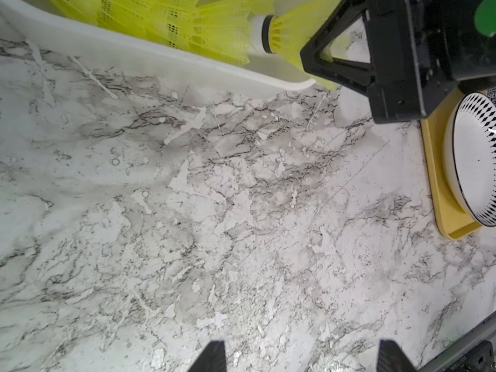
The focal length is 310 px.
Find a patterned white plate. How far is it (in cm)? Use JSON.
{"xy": [475, 141], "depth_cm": 54.1}
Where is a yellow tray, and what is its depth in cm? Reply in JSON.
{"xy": [457, 223], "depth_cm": 50.5}
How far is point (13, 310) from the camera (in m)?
0.195
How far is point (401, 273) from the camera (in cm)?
41.6
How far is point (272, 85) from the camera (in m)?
0.250
